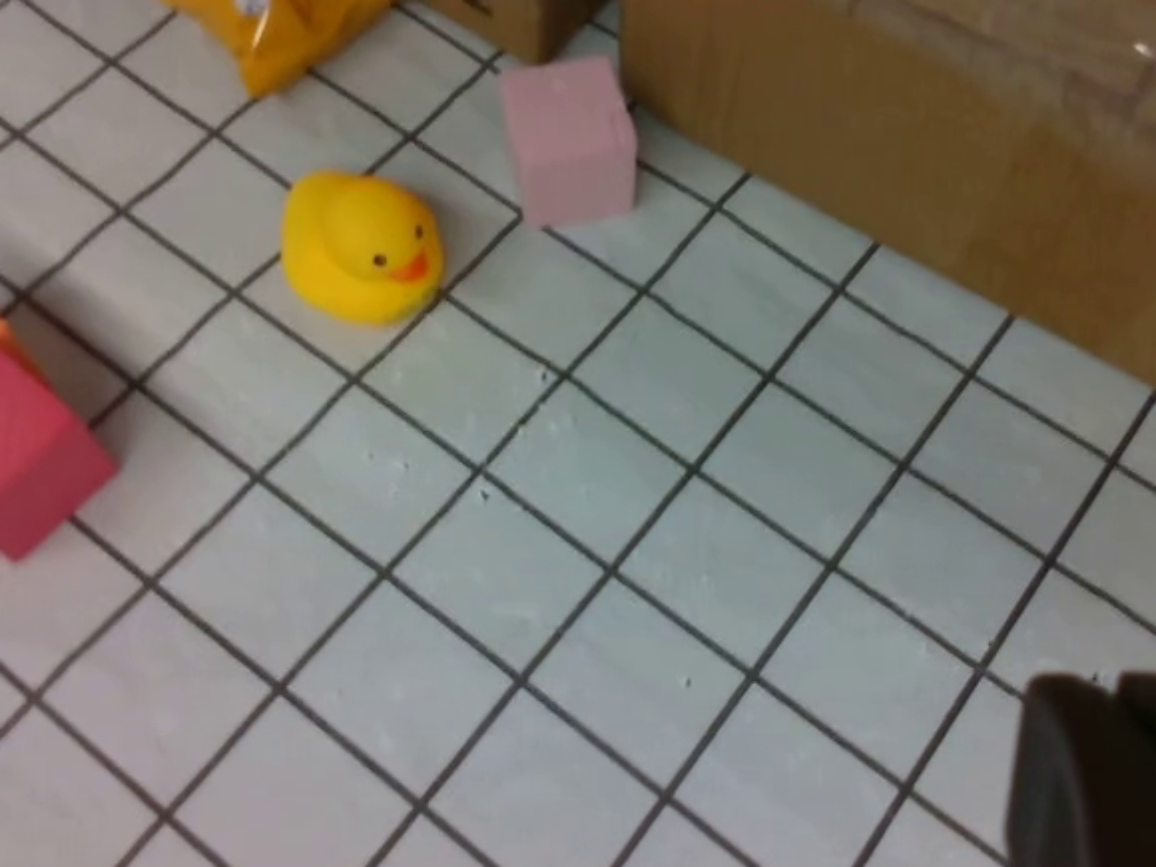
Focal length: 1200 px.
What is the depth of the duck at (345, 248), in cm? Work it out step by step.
True span ≈ 4.8 cm
Edges: (282, 248), (441, 248)
Apparent span = 441 - 282 = 159 px
Distance from the camera = focal length · true span / apparent span = 1200 · 4.8 / 159 = 36.2 cm
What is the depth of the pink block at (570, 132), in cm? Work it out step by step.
True span ≈ 4.7 cm
Edges: (559, 64), (585, 219)
Apparent span = √((585 - 559)² + (219 - 64)²) = 157 px
Distance from the camera = focal length · true span / apparent span = 1200 · 4.7 / 157 = 35.9 cm
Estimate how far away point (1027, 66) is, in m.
0.30
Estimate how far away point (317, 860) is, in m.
0.30
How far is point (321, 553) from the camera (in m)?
0.33
